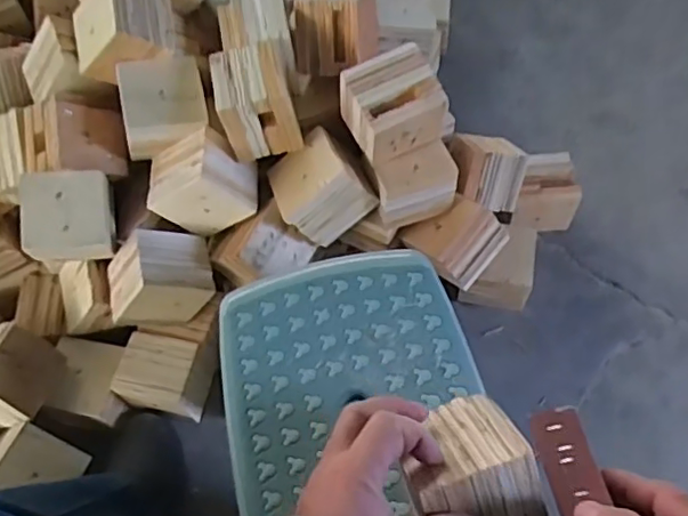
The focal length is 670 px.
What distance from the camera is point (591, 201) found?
1047 mm

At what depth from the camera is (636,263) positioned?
0.987 metres

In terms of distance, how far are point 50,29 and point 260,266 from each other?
1.345ft

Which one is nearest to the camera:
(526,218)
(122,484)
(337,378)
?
(337,378)

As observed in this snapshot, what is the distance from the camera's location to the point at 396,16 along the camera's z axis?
3.536 ft

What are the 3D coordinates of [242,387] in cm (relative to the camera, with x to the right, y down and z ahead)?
(-9.1, 11.6, 60.1)

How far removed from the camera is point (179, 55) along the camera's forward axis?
2.787ft

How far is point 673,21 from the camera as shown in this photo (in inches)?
49.11

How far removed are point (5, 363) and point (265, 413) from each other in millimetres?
416

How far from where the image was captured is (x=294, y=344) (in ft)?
2.039

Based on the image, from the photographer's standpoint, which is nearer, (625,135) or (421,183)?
(421,183)

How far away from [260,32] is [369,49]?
0.142 metres

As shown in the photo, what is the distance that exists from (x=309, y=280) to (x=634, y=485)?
33.7 centimetres

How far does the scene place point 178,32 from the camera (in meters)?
0.870

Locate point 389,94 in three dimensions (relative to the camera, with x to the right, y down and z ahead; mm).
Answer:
(51, -183, 752)

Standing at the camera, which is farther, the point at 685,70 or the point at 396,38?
the point at 685,70

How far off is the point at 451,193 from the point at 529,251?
162 mm

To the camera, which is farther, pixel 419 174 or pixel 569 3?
pixel 569 3

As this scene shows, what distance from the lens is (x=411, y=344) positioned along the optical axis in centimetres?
61.2

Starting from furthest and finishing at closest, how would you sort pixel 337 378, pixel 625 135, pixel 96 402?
pixel 625 135 → pixel 96 402 → pixel 337 378

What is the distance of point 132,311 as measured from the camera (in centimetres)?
80.4

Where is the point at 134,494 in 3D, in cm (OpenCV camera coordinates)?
(-22.3, 25.1, 71.4)

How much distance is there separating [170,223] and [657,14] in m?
0.994
